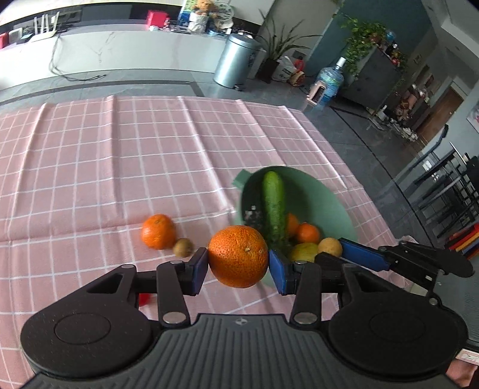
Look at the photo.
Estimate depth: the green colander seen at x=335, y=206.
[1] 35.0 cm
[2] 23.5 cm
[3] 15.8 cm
1
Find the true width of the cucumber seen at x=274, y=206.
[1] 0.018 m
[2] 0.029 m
2
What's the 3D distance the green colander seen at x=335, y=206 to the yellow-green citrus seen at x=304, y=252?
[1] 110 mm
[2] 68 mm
1
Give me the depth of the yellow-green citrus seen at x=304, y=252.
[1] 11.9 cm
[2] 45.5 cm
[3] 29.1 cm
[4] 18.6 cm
3
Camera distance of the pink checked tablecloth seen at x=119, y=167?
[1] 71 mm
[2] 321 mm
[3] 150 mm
2
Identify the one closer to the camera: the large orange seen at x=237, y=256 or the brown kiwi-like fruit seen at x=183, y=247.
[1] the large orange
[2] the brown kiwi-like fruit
1
